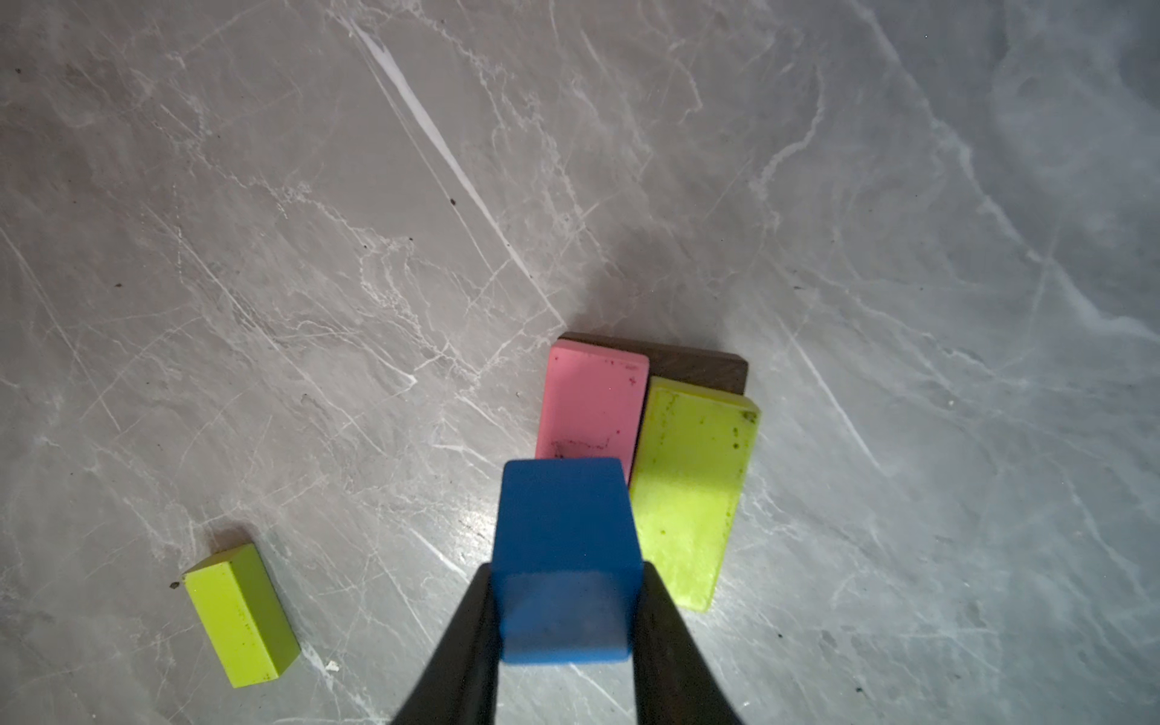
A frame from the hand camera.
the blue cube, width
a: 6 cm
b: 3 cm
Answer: b
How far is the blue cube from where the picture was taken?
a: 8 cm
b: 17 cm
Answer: a
